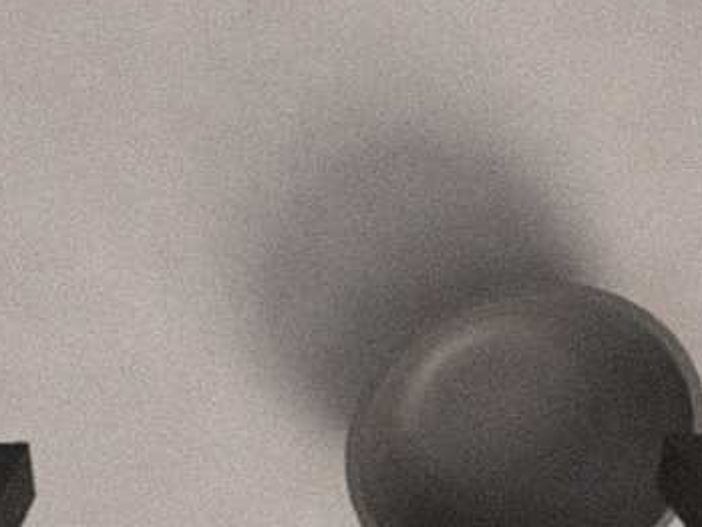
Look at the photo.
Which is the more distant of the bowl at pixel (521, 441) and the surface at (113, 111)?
bowl at pixel (521, 441)
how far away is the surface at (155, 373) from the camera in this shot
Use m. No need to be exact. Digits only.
0.19
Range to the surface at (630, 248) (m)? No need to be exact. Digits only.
0.19
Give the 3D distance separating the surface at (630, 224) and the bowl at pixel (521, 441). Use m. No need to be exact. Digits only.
0.06
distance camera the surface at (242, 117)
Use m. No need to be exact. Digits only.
0.17
